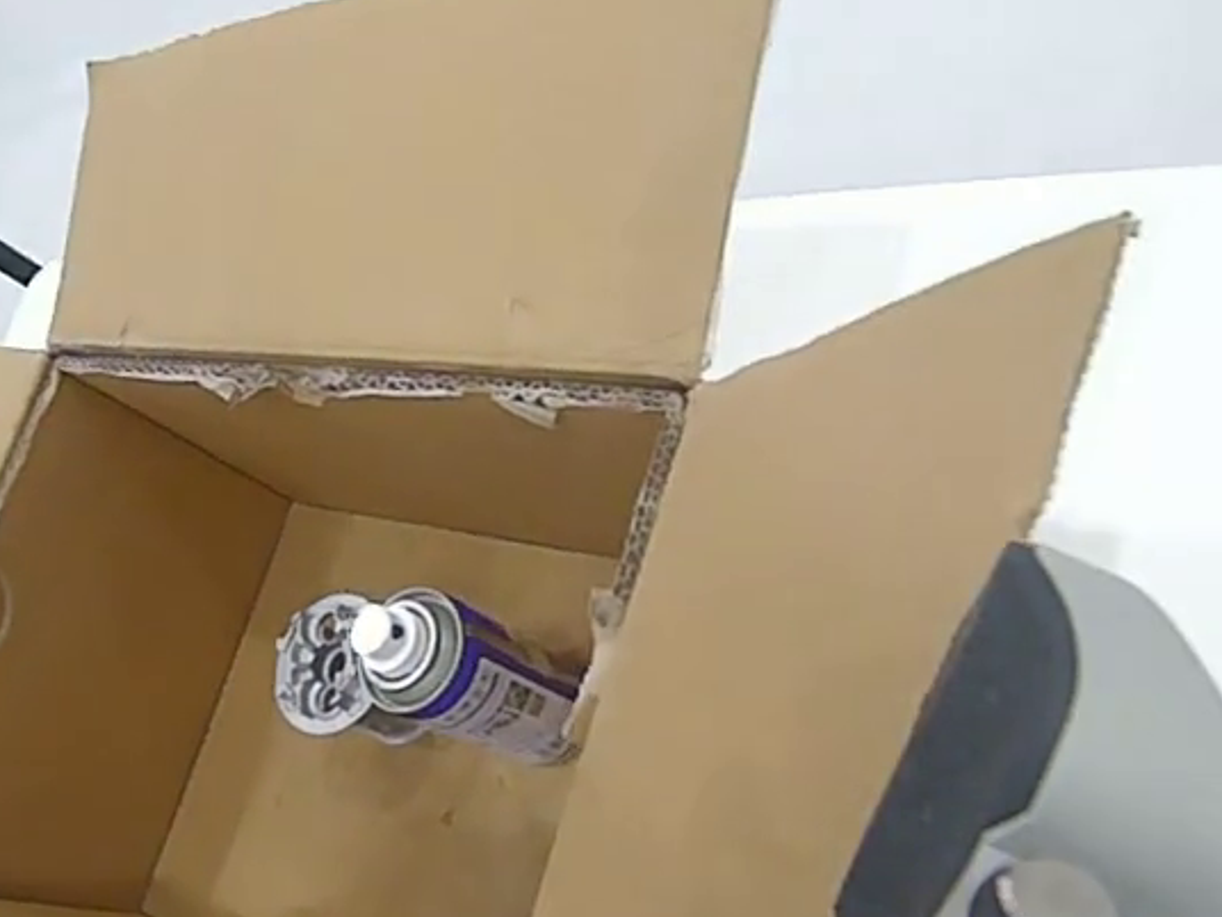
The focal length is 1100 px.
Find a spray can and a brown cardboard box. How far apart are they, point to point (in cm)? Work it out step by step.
Spray can: pixel (438, 664), depth: about 35.3 cm
Brown cardboard box: pixel (388, 288), depth: about 33.1 cm
Gap in the image plane: about 11.7 cm
Depth gap = 35.3 - 33.1 = 2.2 cm
Straight-line distance = sqrt(gap in the image plane^2 + depth gap^2) = sqrt(11.7^2 + 2.2^2) = 11.9 cm
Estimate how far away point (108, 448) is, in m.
0.473
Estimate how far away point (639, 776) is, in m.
0.236
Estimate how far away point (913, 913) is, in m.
0.083
